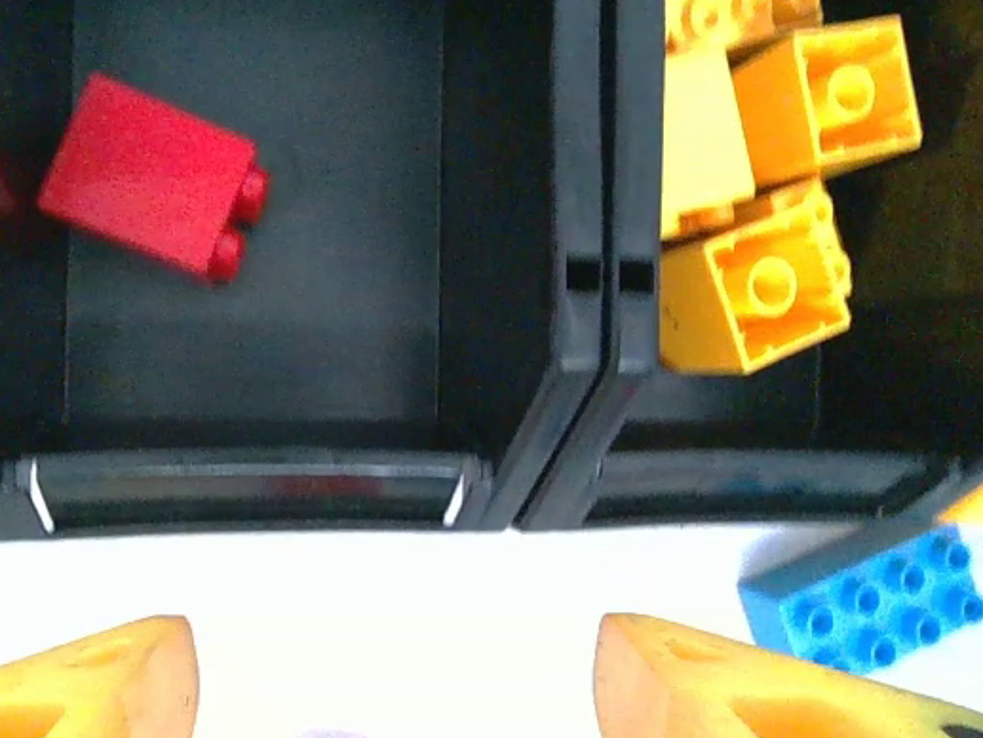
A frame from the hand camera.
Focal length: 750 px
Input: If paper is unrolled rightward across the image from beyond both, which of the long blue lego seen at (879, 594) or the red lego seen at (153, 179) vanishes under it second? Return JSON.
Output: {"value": "the long blue lego"}
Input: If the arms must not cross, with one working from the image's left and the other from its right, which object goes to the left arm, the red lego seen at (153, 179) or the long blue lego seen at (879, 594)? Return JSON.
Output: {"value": "the red lego"}
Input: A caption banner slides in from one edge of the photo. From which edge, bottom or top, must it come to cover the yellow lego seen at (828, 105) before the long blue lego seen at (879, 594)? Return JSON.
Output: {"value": "top"}
